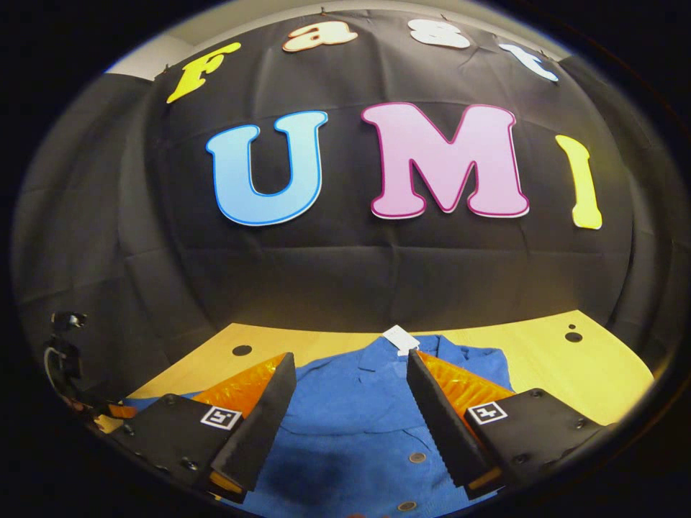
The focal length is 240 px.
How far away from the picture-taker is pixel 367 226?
20.35 inches

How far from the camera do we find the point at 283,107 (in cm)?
43.8

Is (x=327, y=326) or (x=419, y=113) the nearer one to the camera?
(x=419, y=113)

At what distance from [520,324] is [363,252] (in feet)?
1.697

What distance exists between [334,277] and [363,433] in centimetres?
41.0

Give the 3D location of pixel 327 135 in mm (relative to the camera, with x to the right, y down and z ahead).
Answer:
(-40, -327, 465)

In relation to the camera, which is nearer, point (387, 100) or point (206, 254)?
point (387, 100)

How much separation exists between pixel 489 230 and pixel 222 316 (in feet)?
2.825

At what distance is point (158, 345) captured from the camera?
59.6 centimetres

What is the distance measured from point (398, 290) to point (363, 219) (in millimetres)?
214

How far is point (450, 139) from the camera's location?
41.2 cm

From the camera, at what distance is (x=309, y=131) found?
0.462 m

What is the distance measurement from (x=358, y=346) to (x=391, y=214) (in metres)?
0.377

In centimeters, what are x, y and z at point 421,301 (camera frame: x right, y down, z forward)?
(19.2, 12.2, 55.1)

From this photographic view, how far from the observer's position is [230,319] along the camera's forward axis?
2.291 ft

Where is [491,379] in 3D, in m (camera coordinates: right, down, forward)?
(0.280, 0.259, 0.317)

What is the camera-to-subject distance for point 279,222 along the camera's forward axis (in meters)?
0.546

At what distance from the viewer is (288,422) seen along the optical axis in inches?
11.38

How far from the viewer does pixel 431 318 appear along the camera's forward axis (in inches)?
22.02

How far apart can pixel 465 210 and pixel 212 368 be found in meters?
0.749
